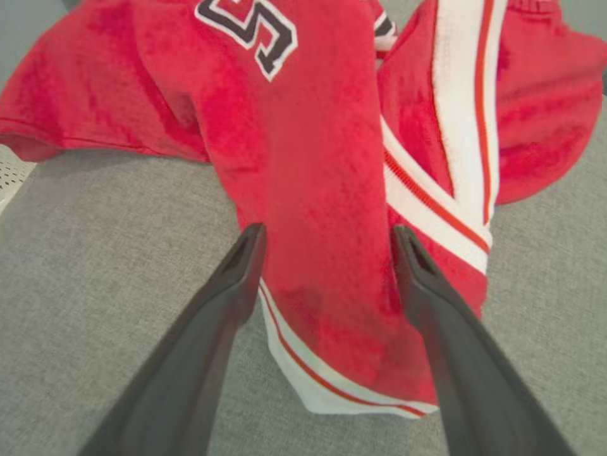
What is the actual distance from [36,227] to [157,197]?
0.208 ft

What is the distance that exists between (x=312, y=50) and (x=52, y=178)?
162mm

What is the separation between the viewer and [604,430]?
0.142 metres

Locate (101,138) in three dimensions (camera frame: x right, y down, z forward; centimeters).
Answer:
(-10.1, -4.5, 15.4)

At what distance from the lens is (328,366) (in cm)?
10.8

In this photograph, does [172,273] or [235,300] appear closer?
[235,300]

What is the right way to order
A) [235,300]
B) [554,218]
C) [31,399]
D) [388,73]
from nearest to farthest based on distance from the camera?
[235,300]
[388,73]
[31,399]
[554,218]

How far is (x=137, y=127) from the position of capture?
15.2cm

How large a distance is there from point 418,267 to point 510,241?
118 millimetres

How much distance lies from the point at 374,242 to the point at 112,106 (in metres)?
0.139

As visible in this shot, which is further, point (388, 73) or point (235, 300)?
point (388, 73)

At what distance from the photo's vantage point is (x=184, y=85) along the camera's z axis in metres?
0.133

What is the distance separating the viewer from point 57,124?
0.147m

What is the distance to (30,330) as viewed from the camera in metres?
0.144

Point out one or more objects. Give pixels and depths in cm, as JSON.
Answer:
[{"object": "garment", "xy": [319, 158], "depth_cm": 9.1}]

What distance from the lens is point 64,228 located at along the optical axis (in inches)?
6.22

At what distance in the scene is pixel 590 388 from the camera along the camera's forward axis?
147 millimetres

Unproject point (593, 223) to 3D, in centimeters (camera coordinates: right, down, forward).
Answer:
(17.9, -0.3, 17.6)
